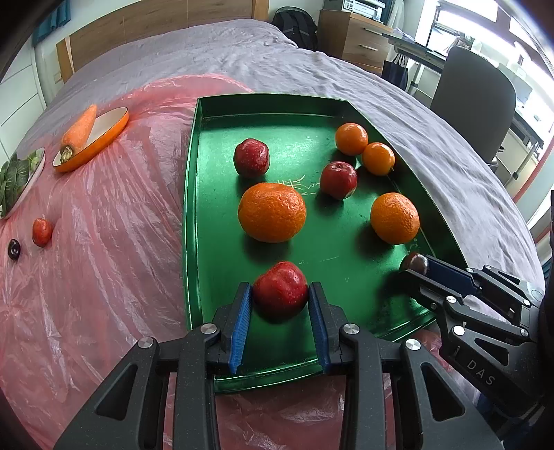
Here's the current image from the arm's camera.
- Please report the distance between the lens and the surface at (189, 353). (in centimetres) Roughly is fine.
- 6 cm
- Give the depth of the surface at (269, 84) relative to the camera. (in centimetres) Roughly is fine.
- 34 cm
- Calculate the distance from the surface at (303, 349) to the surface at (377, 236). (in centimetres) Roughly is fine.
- 11 cm
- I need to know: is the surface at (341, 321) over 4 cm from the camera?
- yes
